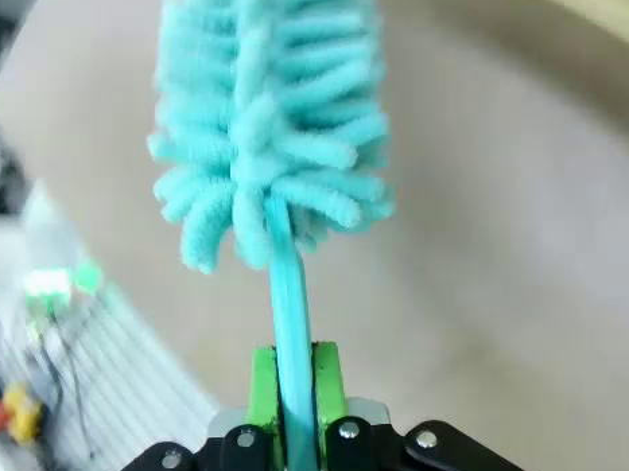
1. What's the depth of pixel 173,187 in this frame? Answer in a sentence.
Measured from the camera, pixel 173,187 is 13.9 centimeters away.
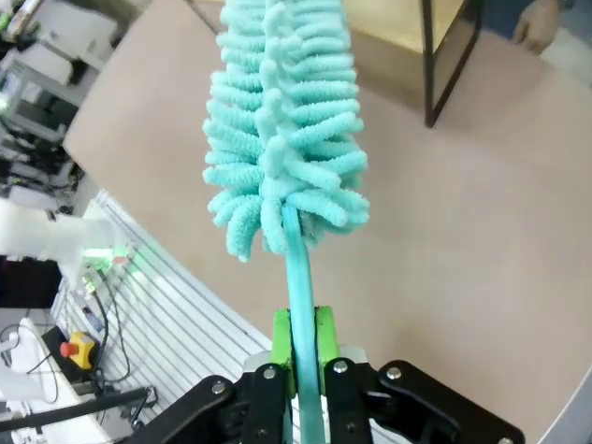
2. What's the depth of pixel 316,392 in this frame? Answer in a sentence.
Measured from the camera, pixel 316,392 is 11.0 centimeters away.
